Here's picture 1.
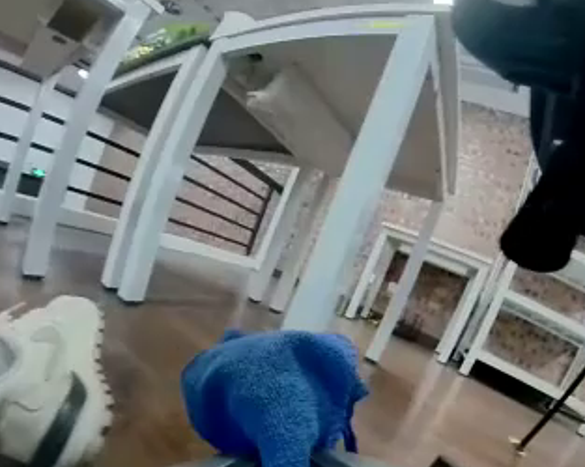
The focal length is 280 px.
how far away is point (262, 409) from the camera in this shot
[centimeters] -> 8.4 cm
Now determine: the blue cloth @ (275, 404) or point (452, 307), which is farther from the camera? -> Point (452, 307)
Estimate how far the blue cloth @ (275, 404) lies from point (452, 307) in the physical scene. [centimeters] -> 256.4 cm
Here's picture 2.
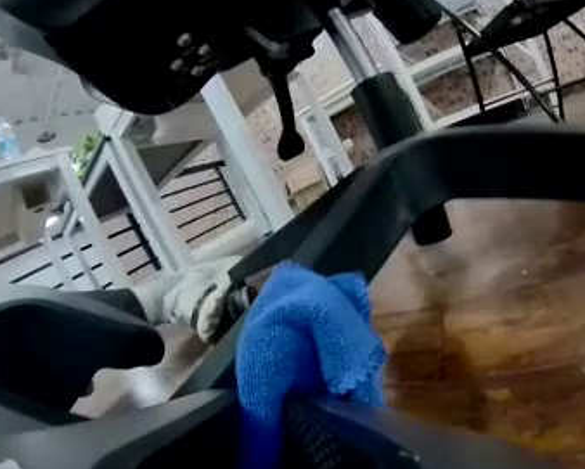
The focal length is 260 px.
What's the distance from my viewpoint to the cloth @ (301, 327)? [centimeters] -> 9.9 cm
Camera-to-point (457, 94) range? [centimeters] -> 209.9 cm
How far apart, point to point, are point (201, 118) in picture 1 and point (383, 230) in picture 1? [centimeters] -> 169.4 cm
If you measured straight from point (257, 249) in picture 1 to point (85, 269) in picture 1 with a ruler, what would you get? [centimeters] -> 248.4 cm
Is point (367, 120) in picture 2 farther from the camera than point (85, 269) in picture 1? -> No
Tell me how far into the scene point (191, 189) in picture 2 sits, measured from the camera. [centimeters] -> 297.0 cm
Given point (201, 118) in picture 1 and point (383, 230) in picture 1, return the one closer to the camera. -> Point (201, 118) in picture 1
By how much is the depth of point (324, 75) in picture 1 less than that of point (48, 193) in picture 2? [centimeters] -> 12.5 cm
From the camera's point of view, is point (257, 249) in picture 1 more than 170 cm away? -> Yes
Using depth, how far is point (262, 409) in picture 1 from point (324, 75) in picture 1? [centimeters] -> 78.9 cm
